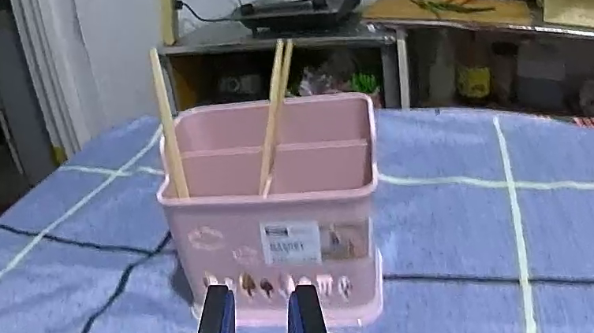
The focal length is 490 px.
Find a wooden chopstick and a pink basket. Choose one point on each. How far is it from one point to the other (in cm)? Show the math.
Wooden chopstick: pixel (157, 72), depth ≈ 33.0 cm
Pink basket: pixel (310, 232), depth ≈ 30.9 cm
Difference across the image ≈ 15.1 cm
Depth difference = 33.0 − 30.9 = 2.1 cm
Distance = √(difference across the image² + depth difference²) = √(15.1² + 2.1²) = 15.2 cm
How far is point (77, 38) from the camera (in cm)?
123.4
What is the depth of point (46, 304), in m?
0.403
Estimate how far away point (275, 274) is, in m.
0.333
